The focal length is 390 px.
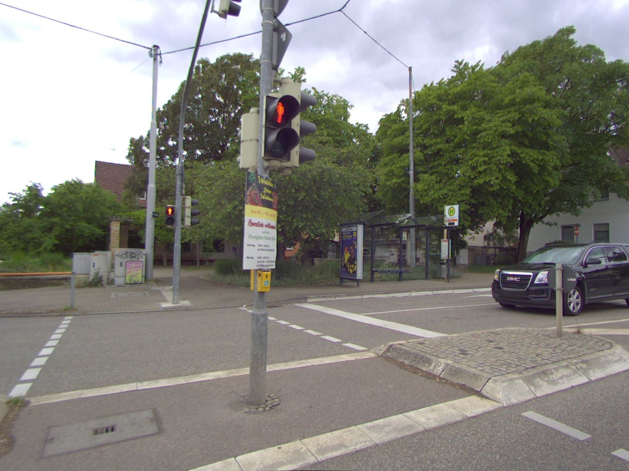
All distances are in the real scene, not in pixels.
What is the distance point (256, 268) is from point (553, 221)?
36.7m

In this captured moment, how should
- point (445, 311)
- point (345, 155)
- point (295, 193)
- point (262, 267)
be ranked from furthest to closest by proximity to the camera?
point (345, 155) > point (295, 193) > point (445, 311) > point (262, 267)

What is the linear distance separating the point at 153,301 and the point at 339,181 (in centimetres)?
719

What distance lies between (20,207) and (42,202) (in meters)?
2.48

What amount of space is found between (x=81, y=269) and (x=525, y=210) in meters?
25.4

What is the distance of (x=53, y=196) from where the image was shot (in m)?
24.4

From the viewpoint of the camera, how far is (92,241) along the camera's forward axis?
26.0m

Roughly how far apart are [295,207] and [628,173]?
24.1 meters

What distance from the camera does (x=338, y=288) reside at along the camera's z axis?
13062 millimetres

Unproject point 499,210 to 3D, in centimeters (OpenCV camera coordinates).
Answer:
(1002, -131, 2106)

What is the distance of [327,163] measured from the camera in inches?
536

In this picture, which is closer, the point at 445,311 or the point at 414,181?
the point at 445,311

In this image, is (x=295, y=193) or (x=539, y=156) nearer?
(x=295, y=193)

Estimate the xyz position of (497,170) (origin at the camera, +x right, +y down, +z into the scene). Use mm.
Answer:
(9495, -3247, 20168)

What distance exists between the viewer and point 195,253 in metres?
29.3

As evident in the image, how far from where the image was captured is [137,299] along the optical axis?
11.4 m

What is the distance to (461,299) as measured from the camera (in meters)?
11.6

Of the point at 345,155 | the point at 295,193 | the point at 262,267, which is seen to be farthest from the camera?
the point at 345,155

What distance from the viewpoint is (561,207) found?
87.7 ft

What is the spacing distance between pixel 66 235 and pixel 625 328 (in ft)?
90.1

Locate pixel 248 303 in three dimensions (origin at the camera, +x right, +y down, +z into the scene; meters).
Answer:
(-1.88, 1.87, 11.02)

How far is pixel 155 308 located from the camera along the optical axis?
10249 mm

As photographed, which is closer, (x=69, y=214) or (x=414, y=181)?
(x=414, y=181)
